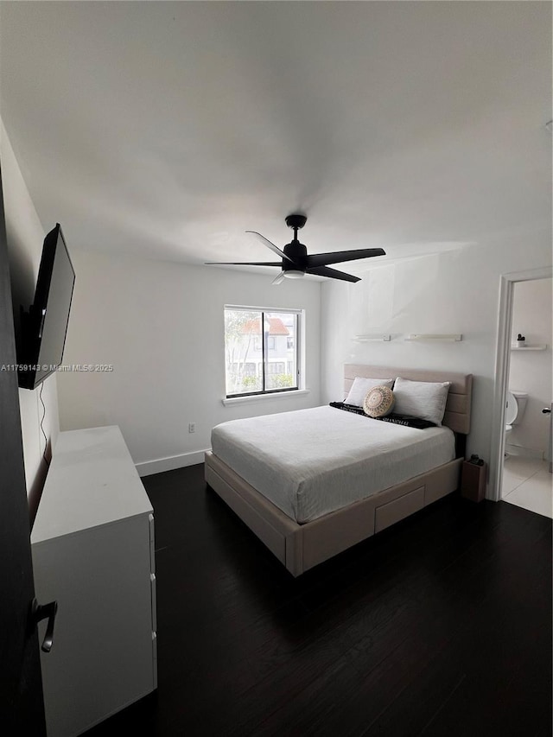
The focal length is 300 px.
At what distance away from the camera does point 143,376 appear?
3.45 meters

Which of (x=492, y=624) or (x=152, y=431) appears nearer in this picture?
(x=492, y=624)

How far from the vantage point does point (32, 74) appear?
107 cm

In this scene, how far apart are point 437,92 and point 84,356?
3.37 meters

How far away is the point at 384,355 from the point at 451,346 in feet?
2.80

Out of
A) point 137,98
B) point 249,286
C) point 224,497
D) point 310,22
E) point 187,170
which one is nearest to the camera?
point 310,22

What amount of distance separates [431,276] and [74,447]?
3.74 m

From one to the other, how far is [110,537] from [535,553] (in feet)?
9.27

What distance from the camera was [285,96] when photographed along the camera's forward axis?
117 centimetres

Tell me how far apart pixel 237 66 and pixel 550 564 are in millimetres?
3322

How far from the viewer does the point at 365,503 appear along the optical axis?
87.7 inches

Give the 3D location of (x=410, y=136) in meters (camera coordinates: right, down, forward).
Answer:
(0.62, -1.07, 1.39)

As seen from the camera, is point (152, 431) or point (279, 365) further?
point (279, 365)

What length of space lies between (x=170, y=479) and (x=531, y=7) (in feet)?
12.8

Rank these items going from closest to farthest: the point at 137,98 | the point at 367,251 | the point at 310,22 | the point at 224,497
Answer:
the point at 310,22 → the point at 137,98 → the point at 367,251 → the point at 224,497

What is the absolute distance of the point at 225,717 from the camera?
4.12 feet

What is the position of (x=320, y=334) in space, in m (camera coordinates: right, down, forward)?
(0.71, -0.55, 4.90)

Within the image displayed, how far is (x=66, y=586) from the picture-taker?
45.7 inches

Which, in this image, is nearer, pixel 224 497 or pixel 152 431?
pixel 224 497

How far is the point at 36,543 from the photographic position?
1.10 m

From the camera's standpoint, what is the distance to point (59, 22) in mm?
901

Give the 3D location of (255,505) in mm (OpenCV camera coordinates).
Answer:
(-160, 1040, 2281)

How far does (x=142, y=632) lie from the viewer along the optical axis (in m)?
1.30
